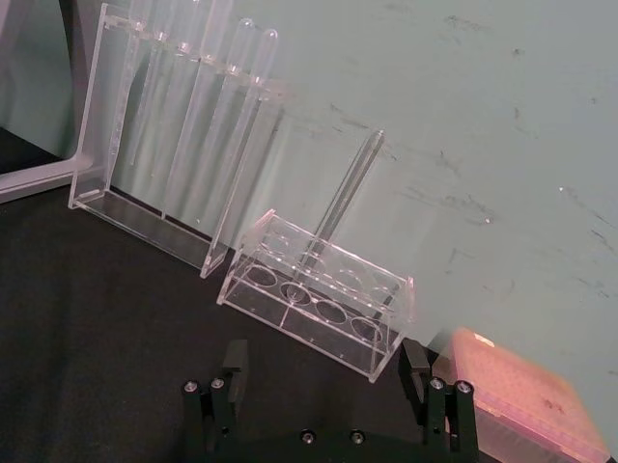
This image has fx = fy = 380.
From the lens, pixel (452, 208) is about 353mm away.
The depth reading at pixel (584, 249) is 336mm.
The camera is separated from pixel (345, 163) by 364mm.
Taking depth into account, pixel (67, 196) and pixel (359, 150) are 293mm apart.
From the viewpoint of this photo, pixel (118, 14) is 309mm away.
